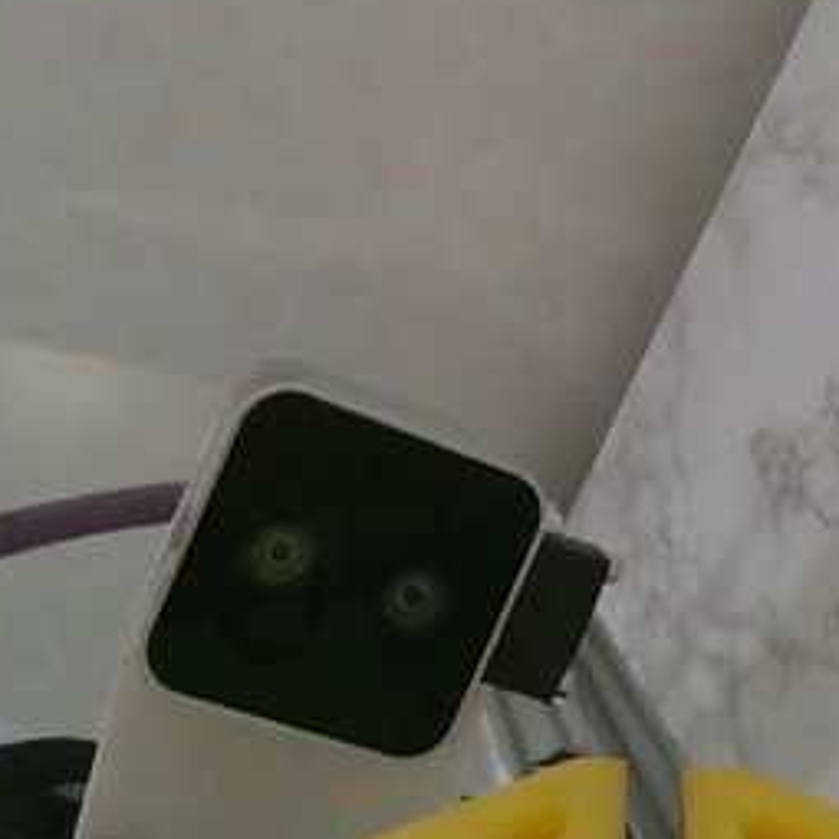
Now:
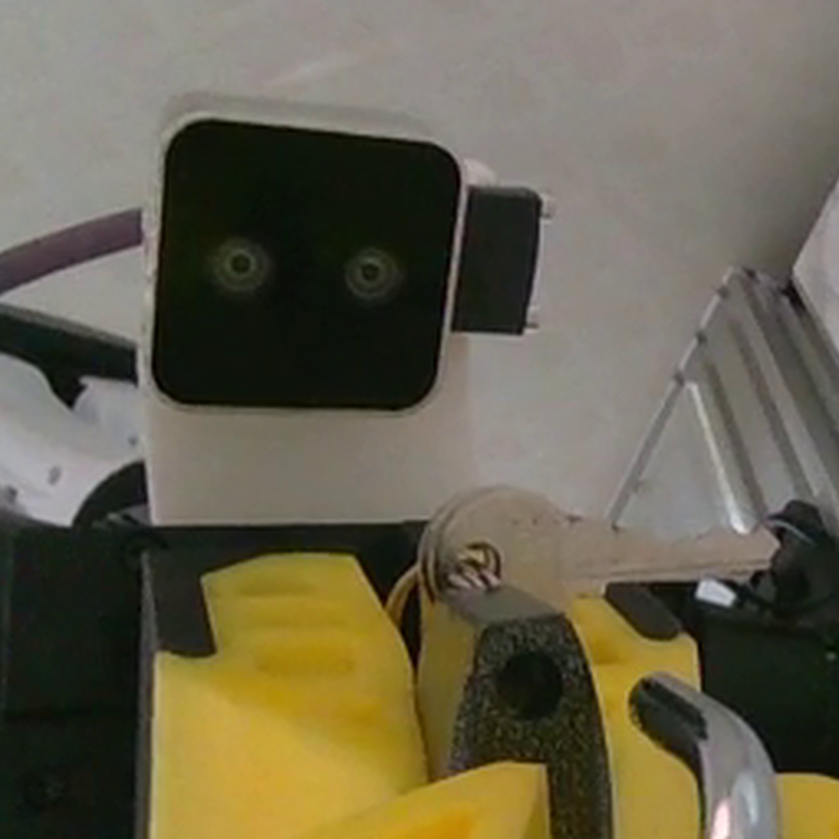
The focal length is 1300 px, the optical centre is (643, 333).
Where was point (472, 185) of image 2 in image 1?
moved
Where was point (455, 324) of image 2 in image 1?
moved
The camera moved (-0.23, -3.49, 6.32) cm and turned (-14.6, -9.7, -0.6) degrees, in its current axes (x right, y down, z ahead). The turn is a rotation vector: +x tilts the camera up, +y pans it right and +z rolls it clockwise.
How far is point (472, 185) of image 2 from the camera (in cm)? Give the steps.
In image 1: it moved, so can't triangulate
Depth ≈ 19.3 cm
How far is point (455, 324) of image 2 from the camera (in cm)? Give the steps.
In image 1: it moved, so can't triangulate
Depth ≈ 19.3 cm
